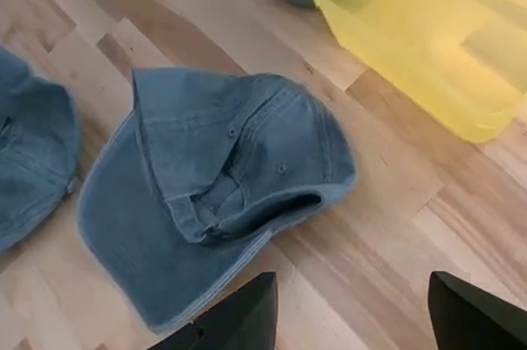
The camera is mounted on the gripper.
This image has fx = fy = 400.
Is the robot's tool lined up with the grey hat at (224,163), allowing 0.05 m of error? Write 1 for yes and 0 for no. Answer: 0
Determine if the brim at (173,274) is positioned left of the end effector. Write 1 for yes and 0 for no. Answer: 1
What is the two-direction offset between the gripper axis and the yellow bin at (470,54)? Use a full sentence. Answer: The gripper should go 0.111 m to the right and 0.071 m up.
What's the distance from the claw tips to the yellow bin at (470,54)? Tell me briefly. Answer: Distance is 0.288 m.
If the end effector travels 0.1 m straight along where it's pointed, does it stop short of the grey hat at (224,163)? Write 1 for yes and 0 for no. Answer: 1
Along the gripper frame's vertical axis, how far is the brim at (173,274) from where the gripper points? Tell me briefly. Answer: It's 0.097 m down in the gripper's frame.
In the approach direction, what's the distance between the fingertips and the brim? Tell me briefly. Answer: 0.189 m ahead.
